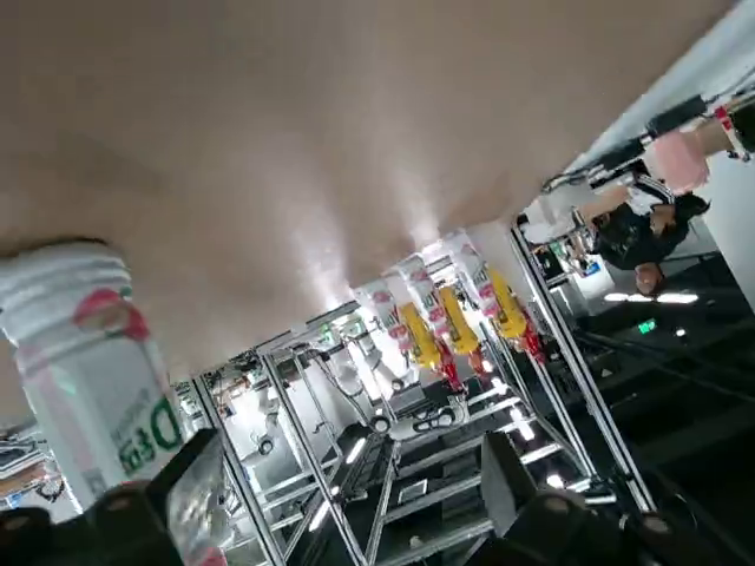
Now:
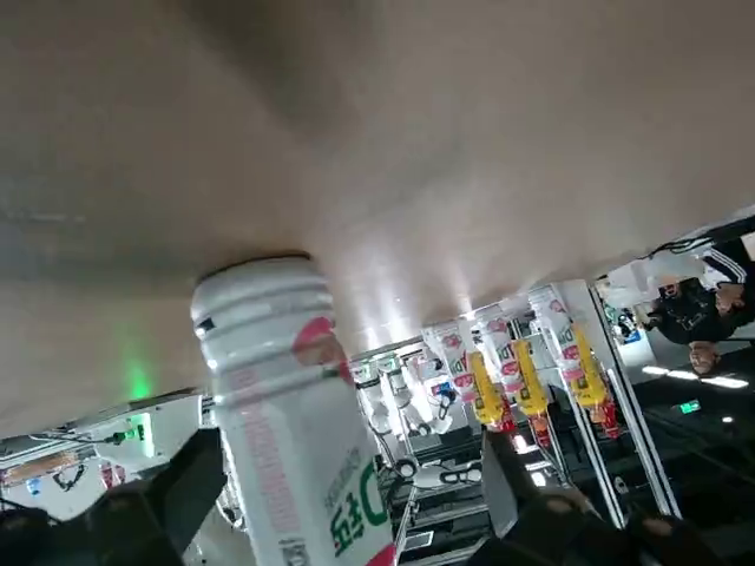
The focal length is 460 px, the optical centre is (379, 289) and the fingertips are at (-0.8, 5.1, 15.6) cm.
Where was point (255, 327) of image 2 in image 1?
[35, 305]
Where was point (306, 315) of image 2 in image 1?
[86, 289]
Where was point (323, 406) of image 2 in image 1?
[106, 361]
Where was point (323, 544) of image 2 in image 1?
[114, 469]
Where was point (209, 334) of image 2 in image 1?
[2, 317]
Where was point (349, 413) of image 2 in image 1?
[135, 364]
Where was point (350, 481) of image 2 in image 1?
[140, 418]
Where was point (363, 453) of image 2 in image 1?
[154, 394]
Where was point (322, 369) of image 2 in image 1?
[104, 332]
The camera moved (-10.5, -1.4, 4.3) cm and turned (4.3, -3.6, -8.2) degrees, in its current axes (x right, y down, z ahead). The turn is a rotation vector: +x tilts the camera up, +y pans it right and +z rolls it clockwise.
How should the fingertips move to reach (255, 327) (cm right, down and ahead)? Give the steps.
Same point in image 1: (35, 305)
Lens distortion: small
Without the rotation = (35, 305) rotated by (-4.3, 3.6, 8.2) degrees = (76, 293)
Disparity in x = 76 - 255 = -179 px
Pixels from centre = 76 - 379 = -303 px
Depth = (focal length × move right - pixels from centre × move ahead) / disparity = (460 × (-10.5) - (-303) × 4.3) / (-179) = (-4830 - (-1302.9)) / (-179) = -3527.1 / (-179) = 19.7 cm
Right of the camera = (x - centre x) × depth / focal length = (255 - 379) × 19.7 / 460 = -5.3 cm
Down from the camera = (y - centre y) × depth / focal length = (327 - 289) × 19.7 / 460 = 1.6 cm
From the fingertips = (right, down, depth) - fingertips = (-5.3, 1.6, 19.7) - (-0.8, 5.1, 15.6) = (-4.5, -3.5, 4.1) cm
Would the fingertips close on that exact spot? no
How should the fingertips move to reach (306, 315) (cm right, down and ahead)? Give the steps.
Same point in image 1: (86, 289)
Lens distortion: small
Without the rotation = (86, 289) rotated by (-4.3, 3.6, 8.2) degrees = (126, 285)
Disparity in x = 126 - 306 = -180 px
Pixels from centre = 126 - 379 = -253 px
Depth = (focal length × move right - pixels from centre × move ahead) / disparity = (460 × (-10.5) - (-253) × 4.3) / (-180) = (-4830 - (-1087.9)) / (-180) = -3742.1 / (-180) = 20.8 cm
Right of the camera = (x - centre x) × depth / focal length = (306 - 379) × 20.8 / 460 = -3.3 cm
Down from the camera = (y - centre y) × depth / focal length = (315 - 289) × 20.8 / 460 = 1.2 cm
From the fingertips = (right, down, depth) - fingertips = (-3.3, 1.2, 20.8) - (-0.8, 5.1, 15.6) = (-2.5, -3.9, 5.2) cm
Would the fingertips close on that exact spot? no
